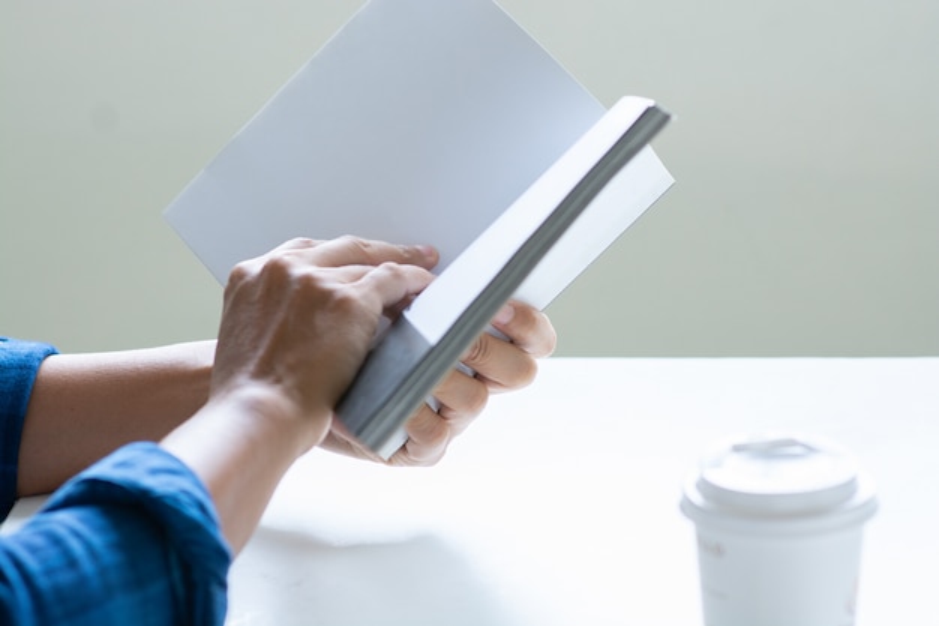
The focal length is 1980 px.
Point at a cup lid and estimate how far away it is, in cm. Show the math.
Location: (777, 481)
Opposite edges: (689, 482), (866, 481)
Apparent size = √((866 − 689)² + (482 − 481)²) = 177 px
True size ≈ 8.3 cm
Depth = focal length × true size ÷ apparent size = 1980 × 8.3 ÷ 177 = 92.8 cm
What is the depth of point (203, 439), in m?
0.967
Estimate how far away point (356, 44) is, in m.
1.253
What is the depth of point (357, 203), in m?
1.252
